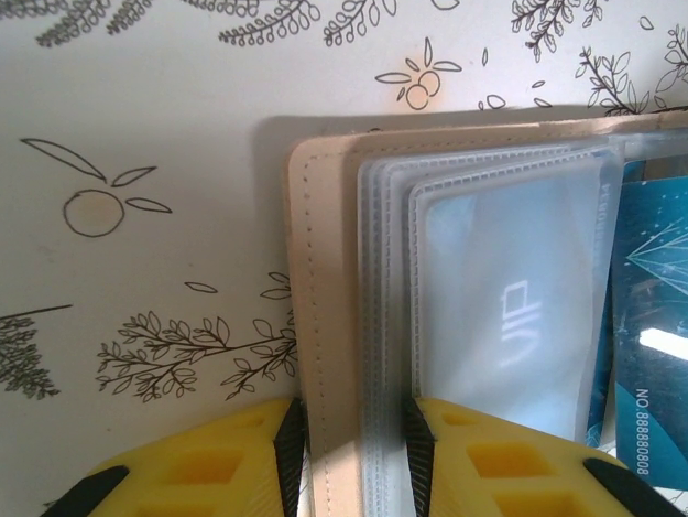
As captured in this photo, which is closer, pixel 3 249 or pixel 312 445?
pixel 3 249

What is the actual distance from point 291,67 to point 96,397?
0.225 feet

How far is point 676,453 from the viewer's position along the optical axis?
0.379 ft

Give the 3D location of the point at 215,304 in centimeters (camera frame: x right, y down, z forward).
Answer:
(-2.4, 0.9, 8.1)

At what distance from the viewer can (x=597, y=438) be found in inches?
4.97

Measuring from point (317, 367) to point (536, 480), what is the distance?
0.043m

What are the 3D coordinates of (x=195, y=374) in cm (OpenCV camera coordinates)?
(-2.9, 2.2, 8.3)

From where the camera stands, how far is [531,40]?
3.72 inches

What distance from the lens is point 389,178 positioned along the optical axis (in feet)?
0.245

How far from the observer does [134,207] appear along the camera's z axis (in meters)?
0.072

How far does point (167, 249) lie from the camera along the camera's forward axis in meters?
0.075

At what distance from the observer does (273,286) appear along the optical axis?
85mm

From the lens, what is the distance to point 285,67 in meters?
0.076

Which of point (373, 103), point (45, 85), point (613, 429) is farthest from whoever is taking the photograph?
point (613, 429)

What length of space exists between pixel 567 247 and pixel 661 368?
0.046 m

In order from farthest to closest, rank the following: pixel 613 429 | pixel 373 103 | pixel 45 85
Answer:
pixel 613 429 → pixel 373 103 → pixel 45 85

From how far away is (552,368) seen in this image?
10.8 cm

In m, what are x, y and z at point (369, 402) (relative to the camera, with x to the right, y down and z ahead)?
(0.005, 0.030, 0.089)

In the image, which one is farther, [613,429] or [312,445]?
[613,429]

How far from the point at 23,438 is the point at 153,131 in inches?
2.25

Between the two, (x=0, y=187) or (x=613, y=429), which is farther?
(x=613, y=429)

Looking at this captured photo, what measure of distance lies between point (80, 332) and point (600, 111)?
0.414 ft
